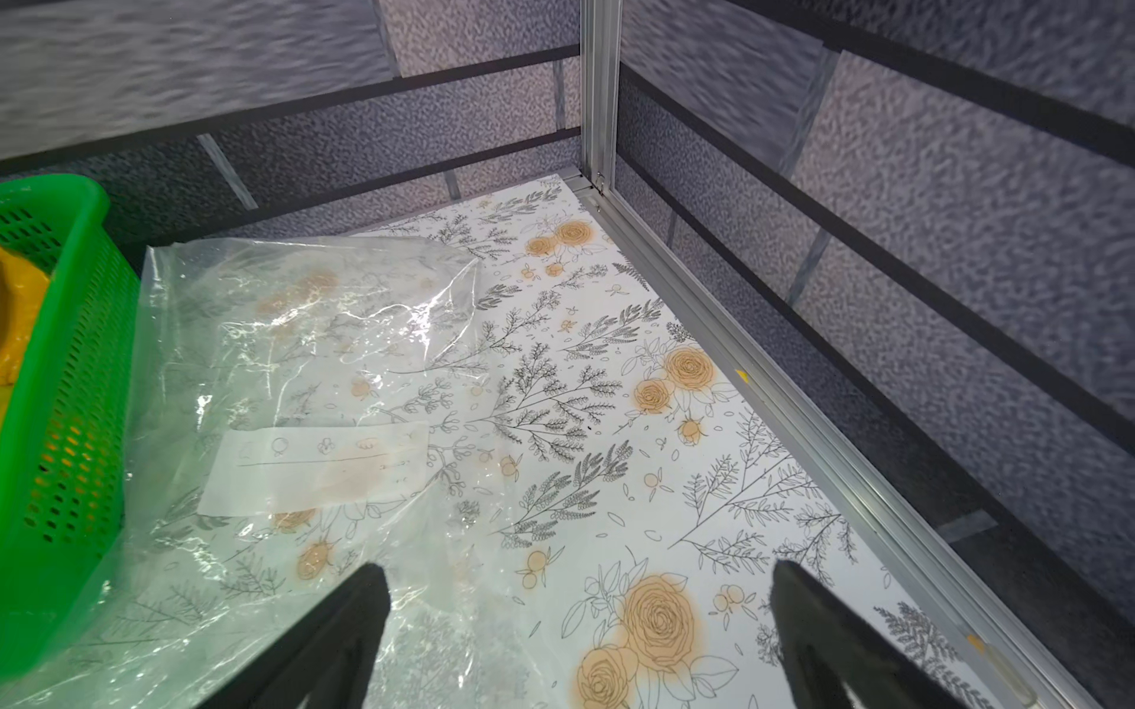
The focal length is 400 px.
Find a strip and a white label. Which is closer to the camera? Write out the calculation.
Strip: at (955, 311), depth ≈ 23.4 cm
White label: at (278, 468), depth ≈ 28.3 cm
Comparison: 23.4 < 28.3
Closer: strip
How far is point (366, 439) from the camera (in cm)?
29.6
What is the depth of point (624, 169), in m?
0.517
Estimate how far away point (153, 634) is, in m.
0.228
